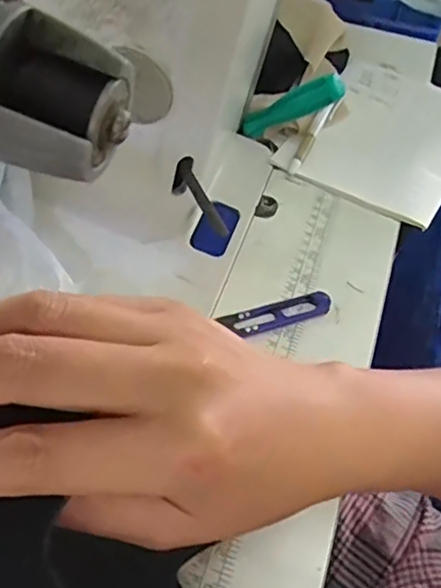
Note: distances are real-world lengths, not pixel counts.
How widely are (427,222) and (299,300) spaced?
0.133m

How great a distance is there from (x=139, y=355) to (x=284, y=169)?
0.383m

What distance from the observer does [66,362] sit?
0.164 metres

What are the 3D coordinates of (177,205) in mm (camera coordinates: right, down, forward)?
(-30, -62, 433)

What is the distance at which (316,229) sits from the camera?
49.3cm

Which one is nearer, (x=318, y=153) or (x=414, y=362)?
(x=318, y=153)

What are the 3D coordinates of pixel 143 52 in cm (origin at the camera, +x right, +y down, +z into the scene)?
(-4.1, -12.9, 32.8)

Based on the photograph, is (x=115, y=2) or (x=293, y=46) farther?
(x=293, y=46)

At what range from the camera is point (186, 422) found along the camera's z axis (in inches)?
6.61

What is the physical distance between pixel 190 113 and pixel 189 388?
24.0 cm

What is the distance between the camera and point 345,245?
1.796ft

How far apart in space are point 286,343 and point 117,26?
229 mm

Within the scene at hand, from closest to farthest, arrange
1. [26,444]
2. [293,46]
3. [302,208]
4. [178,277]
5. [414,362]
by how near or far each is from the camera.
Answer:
1. [26,444]
2. [178,277]
3. [302,208]
4. [293,46]
5. [414,362]

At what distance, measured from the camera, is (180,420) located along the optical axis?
6.61 inches

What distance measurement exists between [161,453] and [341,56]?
1.708 feet

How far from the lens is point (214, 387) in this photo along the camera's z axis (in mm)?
176

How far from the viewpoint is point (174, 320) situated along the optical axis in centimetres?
19.3

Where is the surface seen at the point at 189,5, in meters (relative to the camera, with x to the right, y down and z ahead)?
(-0.015, -0.143, 0.305)

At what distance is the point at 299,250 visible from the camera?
1.576 feet

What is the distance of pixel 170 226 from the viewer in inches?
17.53

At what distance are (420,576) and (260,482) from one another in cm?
36.4

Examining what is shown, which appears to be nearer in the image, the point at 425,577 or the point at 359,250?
the point at 425,577

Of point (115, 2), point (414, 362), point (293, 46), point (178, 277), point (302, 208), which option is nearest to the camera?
point (115, 2)
